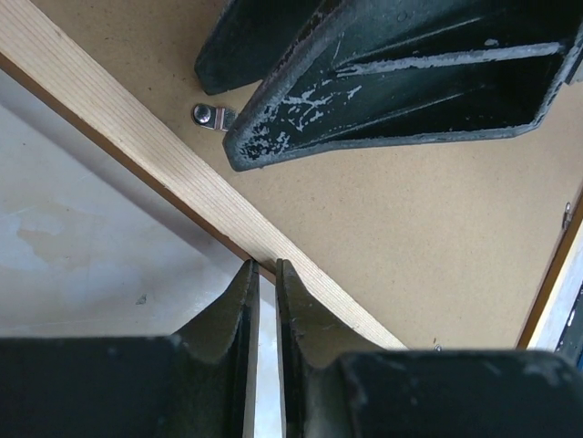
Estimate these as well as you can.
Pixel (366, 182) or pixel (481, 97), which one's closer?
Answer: Pixel (481, 97)
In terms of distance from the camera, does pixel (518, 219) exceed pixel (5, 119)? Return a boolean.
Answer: True
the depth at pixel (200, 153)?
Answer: 0.133 m
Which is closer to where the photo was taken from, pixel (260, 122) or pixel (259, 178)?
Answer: Pixel (260, 122)
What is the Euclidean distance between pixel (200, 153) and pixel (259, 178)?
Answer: 0.026 m
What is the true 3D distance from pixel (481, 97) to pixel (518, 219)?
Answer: 0.218 m
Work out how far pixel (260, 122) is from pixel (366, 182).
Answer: 0.101 m
